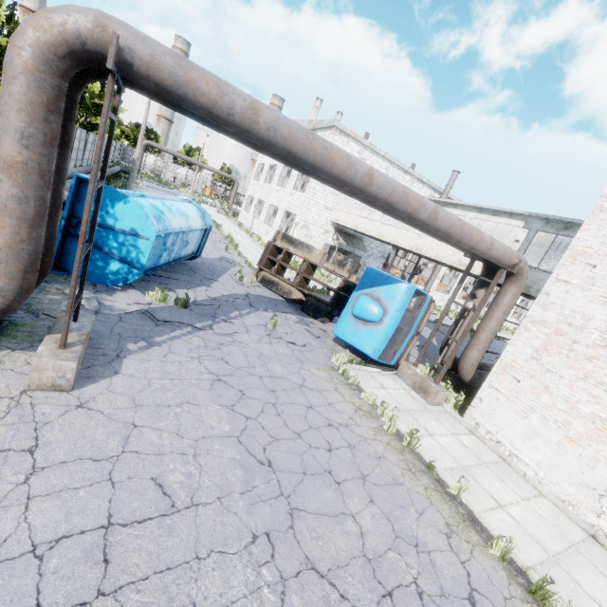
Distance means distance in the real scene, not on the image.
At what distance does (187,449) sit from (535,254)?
163ft

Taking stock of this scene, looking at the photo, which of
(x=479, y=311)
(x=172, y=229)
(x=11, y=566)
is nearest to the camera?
(x=11, y=566)

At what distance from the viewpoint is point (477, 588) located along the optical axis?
4.52 meters

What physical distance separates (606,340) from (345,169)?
7450mm

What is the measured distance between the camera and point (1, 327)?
5.81 metres

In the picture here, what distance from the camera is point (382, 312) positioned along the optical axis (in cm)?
1004

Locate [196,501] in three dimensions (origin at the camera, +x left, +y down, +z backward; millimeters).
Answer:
(1457, 2700, -4145)

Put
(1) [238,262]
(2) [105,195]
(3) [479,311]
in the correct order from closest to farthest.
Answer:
(2) [105,195]
(3) [479,311]
(1) [238,262]

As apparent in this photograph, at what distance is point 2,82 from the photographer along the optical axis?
11.7 feet

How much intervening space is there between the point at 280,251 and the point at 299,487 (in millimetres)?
12373

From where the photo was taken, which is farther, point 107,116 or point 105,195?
point 105,195

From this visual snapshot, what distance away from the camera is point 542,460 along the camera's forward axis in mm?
7809

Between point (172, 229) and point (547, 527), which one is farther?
point (172, 229)

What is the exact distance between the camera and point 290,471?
17.1 ft

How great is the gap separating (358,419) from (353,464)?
1598 millimetres

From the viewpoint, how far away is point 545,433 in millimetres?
7848

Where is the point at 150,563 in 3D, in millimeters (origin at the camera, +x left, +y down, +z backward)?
(1678, 2852, -3324)

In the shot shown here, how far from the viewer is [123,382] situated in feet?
18.6

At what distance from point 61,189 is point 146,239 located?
13.0ft

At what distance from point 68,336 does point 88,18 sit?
4617 mm

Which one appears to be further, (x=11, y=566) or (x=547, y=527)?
(x=547, y=527)

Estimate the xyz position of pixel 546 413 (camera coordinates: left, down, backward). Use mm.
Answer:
(-6344, 2881, -7914)

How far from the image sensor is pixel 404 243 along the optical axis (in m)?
18.6
